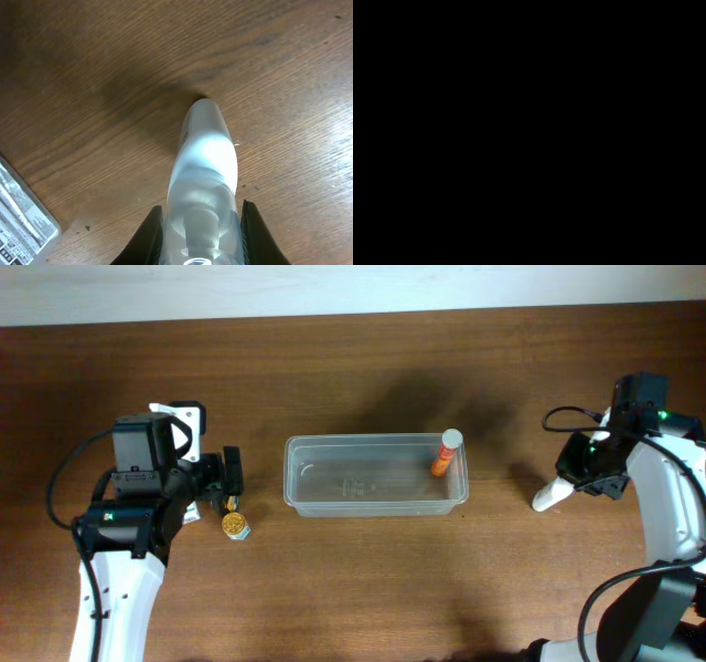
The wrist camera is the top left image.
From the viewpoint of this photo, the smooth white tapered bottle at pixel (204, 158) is 0.107 metres away.
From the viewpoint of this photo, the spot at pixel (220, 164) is 0.107 metres away.
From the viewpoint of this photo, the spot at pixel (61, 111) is 0.218 metres away.
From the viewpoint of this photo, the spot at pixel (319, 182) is 0.203 metres away.
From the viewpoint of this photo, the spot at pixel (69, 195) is 0.244 metres away.
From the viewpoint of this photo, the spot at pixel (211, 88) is 0.193 metres away.
